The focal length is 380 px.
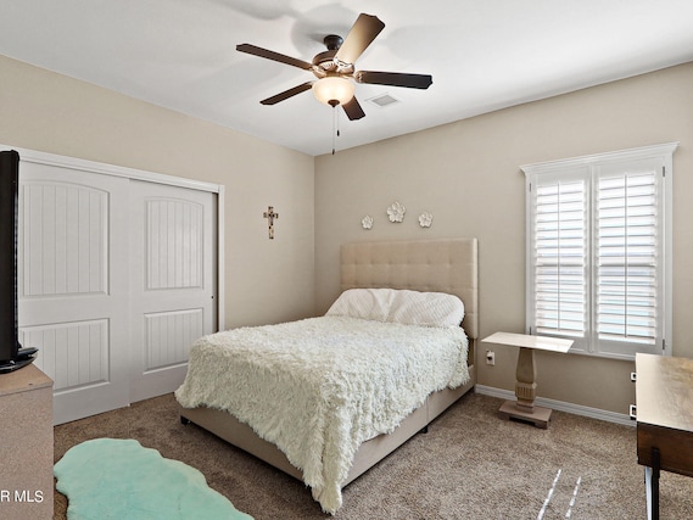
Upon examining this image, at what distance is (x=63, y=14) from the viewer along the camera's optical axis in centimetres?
224

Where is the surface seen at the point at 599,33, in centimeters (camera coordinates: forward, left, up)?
(241, -162, 145)

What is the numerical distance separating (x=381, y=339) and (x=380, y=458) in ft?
2.76

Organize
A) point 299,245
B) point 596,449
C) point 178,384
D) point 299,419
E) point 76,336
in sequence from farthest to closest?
point 299,245
point 178,384
point 76,336
point 596,449
point 299,419

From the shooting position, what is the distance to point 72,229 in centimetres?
304

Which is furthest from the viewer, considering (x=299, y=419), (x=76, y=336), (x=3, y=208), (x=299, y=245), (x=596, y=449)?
(x=299, y=245)

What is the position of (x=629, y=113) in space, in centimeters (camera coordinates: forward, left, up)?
(296, -222, 115)

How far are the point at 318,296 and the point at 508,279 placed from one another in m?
2.51

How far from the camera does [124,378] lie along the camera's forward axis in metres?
3.35

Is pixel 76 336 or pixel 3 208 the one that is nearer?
pixel 3 208

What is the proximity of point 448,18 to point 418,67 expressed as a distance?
0.56 metres

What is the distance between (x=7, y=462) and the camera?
104 centimetres

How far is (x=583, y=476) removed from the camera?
2.27 m

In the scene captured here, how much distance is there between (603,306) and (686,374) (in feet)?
4.90

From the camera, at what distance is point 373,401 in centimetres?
222

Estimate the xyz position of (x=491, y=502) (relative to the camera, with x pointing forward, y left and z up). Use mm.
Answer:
(2039, -783, -1309)

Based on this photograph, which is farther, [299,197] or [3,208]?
[299,197]

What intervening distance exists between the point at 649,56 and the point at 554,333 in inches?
85.7

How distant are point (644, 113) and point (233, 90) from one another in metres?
3.30

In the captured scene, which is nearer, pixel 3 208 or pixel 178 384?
pixel 3 208

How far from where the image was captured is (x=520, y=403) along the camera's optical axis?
10.1 ft

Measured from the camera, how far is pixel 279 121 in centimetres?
392

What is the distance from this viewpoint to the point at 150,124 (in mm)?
3488
